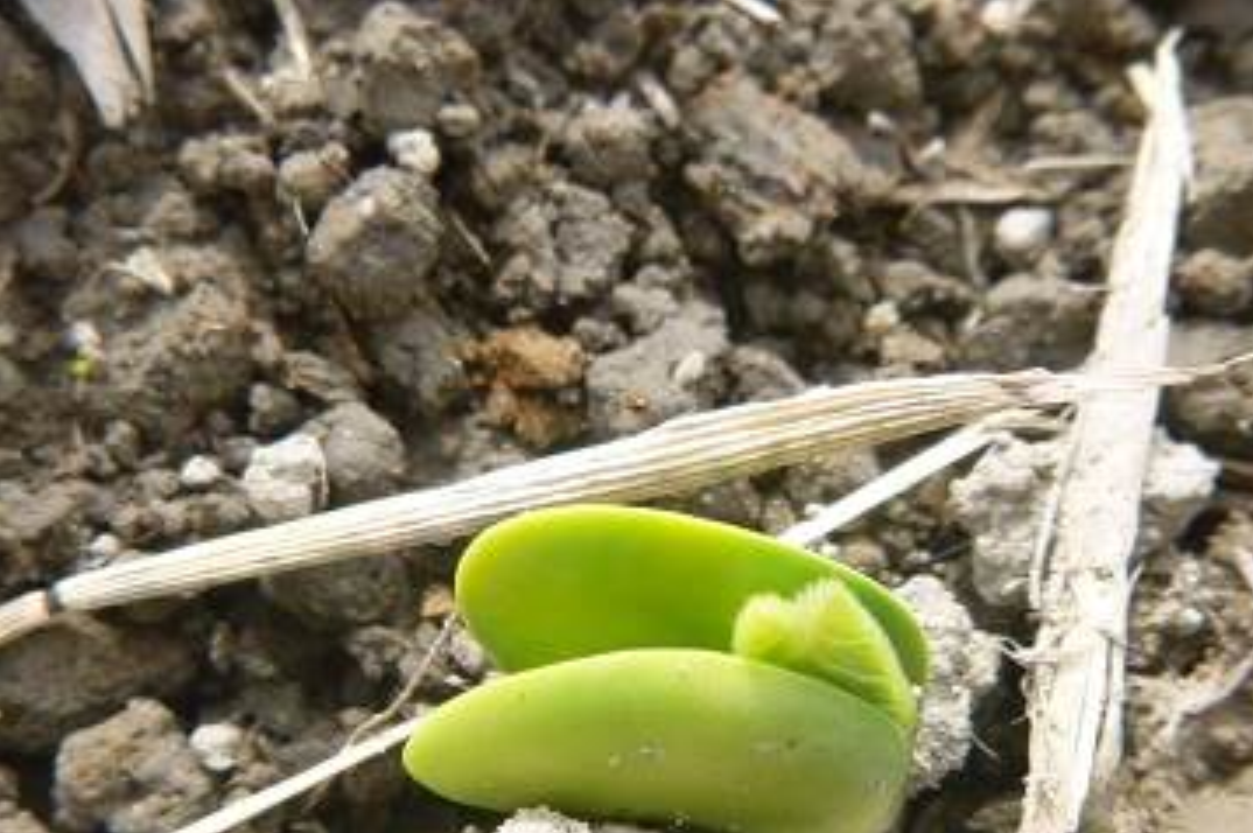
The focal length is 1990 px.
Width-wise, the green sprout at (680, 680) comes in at 1.4 centimeters.
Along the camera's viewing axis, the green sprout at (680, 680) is 8.5 centimeters out.
